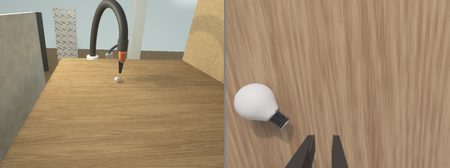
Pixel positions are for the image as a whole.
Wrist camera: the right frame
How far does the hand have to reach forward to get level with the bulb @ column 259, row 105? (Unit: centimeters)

About 1.0 cm, forward only.

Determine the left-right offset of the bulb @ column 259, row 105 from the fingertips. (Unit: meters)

0.043 m left, more or less.

